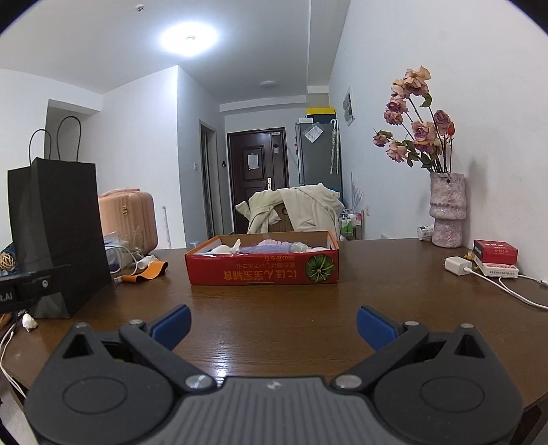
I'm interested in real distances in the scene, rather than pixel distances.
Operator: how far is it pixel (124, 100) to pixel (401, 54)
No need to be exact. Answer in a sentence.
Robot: That's roughly 11 ft.
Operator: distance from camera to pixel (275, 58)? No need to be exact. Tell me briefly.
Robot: About 9 ft from the camera.
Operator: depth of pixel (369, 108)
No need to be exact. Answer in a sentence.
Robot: It's 5 ft away.
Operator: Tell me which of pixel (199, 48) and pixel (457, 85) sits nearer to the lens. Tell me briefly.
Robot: Pixel (457, 85), I think.
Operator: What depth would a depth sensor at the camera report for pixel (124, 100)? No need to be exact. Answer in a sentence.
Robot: Pixel (124, 100) sits about 9 ft away.
